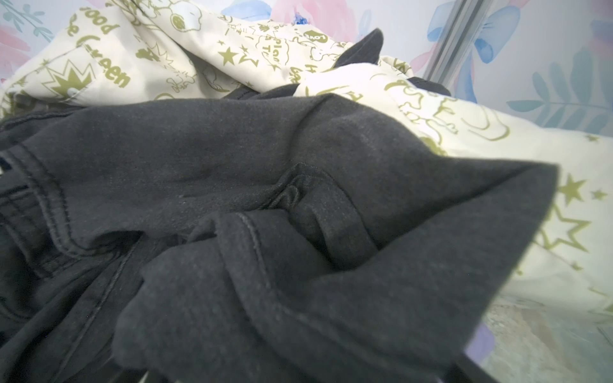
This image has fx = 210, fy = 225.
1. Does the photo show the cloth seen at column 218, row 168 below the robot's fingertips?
no
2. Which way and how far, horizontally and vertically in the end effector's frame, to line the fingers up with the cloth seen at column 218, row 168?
left by 1.6 inches / up by 1.7 inches
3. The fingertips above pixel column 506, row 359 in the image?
yes
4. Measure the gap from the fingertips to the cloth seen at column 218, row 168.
approx 3.2 inches
